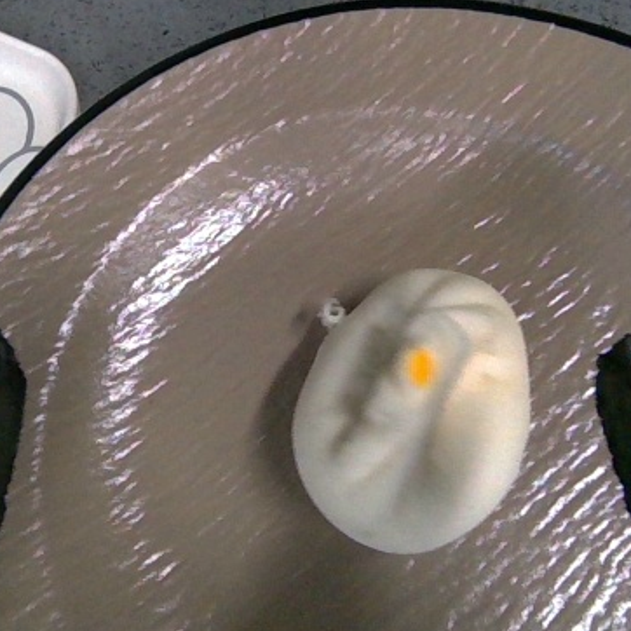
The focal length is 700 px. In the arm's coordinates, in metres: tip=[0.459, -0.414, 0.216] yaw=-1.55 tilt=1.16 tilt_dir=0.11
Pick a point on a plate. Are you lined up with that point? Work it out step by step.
Plate: pixel (321, 152)
Going straight down, the gripper lands at: (330, 473)
Offset right in the image: about 0.004 m
Offset up in the image: about 0.088 m
Image right, in the arm's axes = (cos(yaw), sin(yaw)) = (cos(-1.55), sin(-1.55)) = (0.021, -1.000)
Image up, in the arm's axes = (-sin(yaw), cos(yaw)) = (1.000, 0.021)
Move = offset right * image right + offset up * image up = 0.004 * (0.021, -1.000) + 0.088 * (1.000, 0.021) = (0.088, -0.002) m
Target = tip + move = (0.459, -0.414) + (0.088, -0.002) = (0.547, -0.416) m
Length of the move = sqrt(0.088^2 + (-0.002)^2) = 0.088 m
Lined up (within 0.02 m)? 0.088 >= 0.02, so no
